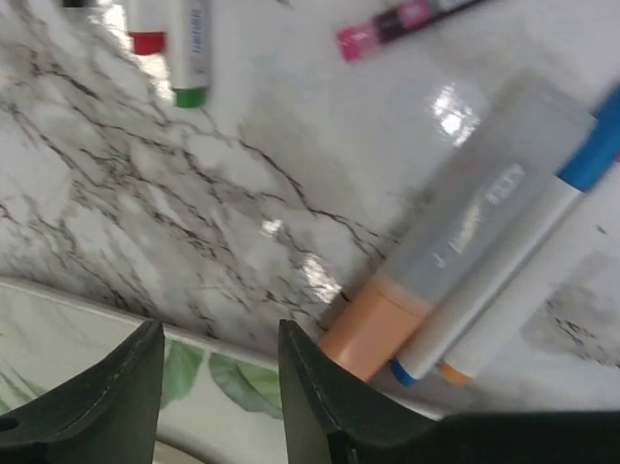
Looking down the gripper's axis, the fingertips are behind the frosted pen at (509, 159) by 1.5 inches.
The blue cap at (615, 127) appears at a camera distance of 5.4 inches.
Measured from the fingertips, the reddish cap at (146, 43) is 3.7 inches away.
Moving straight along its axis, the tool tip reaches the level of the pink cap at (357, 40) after 2.5 inches.
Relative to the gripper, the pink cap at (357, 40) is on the right.
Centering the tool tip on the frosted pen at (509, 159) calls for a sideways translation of 3.5 inches to the right.
